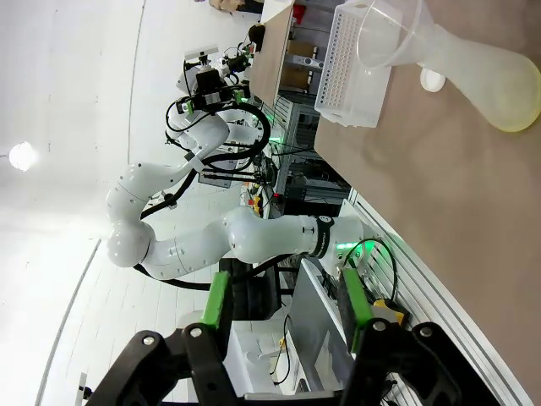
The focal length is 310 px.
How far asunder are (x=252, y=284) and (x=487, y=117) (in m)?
2.65

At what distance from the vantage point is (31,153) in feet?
11.09

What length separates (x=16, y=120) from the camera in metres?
3.13

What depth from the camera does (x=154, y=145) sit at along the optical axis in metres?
3.84

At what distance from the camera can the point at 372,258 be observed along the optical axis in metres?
0.83

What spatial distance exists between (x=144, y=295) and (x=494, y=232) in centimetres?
311.1

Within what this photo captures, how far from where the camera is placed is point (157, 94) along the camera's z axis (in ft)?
11.55

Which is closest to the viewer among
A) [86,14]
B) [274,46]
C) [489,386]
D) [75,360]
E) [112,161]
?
[489,386]

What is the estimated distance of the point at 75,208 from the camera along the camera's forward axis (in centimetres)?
358.5

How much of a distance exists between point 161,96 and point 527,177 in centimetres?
393.5

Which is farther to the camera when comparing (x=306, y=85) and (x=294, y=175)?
(x=306, y=85)

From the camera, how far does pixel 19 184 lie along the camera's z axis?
3.56m

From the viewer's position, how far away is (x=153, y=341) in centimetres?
9.7

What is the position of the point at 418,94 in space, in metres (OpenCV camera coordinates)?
(0.261, -0.202, 0.480)

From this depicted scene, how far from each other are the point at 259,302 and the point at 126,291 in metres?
1.38

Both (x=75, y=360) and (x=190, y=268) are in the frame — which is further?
(x=75, y=360)

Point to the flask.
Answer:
[484,77]

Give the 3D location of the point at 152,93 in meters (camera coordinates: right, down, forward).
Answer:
(-1.516, -1.441, 3.502)
